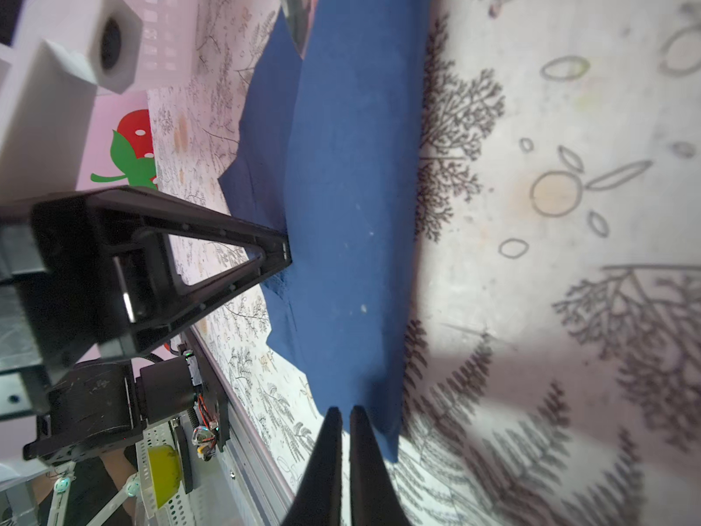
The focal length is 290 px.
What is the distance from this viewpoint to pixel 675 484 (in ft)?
0.181

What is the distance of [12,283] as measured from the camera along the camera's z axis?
0.087 meters

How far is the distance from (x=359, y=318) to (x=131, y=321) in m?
0.094

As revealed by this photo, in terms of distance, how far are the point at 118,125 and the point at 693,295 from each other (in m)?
0.693

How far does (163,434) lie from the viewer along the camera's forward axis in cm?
66.6

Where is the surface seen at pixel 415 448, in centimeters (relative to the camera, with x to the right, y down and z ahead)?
(2.3, 6.1, 10.5)

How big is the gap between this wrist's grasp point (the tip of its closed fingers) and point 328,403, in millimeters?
40

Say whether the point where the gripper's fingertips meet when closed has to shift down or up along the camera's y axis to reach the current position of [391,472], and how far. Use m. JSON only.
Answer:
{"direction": "down", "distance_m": 0.028}

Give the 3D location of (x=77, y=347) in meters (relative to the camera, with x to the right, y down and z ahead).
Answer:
(-0.104, 0.030, 0.111)

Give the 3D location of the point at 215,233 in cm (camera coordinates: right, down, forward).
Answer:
(-6.1, -1.2, 13.2)

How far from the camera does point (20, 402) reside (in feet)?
0.310

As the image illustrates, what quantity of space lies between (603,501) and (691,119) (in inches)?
2.78

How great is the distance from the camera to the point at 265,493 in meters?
0.249

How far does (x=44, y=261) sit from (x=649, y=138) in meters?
0.150

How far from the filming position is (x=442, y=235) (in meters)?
0.085

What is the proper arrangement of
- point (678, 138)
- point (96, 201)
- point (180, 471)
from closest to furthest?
point (678, 138), point (96, 201), point (180, 471)

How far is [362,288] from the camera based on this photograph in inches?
4.09

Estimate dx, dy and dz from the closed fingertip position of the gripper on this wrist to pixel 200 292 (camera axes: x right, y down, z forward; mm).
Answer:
(-69, -35, 46)

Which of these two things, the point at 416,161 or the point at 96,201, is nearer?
the point at 416,161

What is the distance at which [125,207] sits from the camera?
11.1cm

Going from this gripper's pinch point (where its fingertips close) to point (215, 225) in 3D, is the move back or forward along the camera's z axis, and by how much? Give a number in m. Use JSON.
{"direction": "forward", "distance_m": 0.035}

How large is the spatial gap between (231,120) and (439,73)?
0.167m

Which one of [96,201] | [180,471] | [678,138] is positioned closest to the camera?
[678,138]

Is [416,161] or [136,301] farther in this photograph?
[136,301]

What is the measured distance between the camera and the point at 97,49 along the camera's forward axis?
104 mm

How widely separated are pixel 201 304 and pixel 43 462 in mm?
280

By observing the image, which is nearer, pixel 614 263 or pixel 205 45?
pixel 614 263
